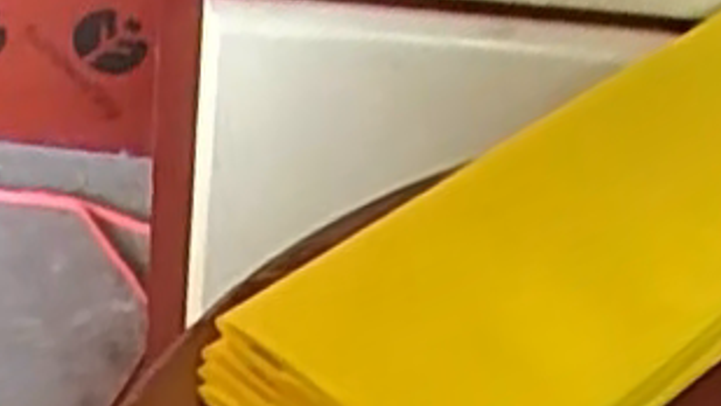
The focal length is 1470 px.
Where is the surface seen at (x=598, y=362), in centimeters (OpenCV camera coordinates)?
(8.2, 5.6, 52.4)

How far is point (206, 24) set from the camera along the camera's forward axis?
0.788 metres

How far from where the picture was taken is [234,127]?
32.72 inches

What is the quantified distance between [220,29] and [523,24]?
0.157m

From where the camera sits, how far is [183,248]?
89.5 cm

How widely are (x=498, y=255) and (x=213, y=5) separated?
288 millimetres

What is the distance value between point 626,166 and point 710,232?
4.2 cm

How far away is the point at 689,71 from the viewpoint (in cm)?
66.6

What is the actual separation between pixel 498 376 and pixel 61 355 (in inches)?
31.22

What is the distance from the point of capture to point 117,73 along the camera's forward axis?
1420 mm

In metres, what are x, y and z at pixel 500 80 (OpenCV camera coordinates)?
(0.071, -0.063, 0.786)

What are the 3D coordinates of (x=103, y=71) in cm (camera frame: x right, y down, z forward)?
(-24.7, -12.8, 141.5)

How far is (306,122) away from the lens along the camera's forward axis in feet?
2.695

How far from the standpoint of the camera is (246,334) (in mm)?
510

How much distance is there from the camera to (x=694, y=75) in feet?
2.175

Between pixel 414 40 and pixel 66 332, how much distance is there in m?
0.591

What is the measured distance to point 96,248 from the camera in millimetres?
1337

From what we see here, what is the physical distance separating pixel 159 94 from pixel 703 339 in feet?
1.374
